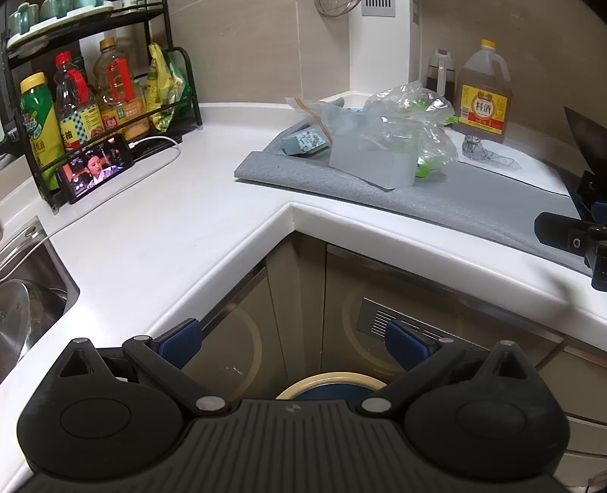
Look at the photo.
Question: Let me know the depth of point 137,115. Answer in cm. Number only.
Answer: 48.0

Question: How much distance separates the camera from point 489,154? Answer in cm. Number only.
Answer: 42.3

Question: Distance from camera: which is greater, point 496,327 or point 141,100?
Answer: point 141,100

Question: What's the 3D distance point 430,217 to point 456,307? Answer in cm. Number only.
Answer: 11.9

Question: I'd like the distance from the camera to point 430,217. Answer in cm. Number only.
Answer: 29.1

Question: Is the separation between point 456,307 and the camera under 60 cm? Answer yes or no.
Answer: yes

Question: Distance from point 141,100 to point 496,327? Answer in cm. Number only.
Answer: 74.8

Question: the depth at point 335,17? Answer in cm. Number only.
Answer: 44.9

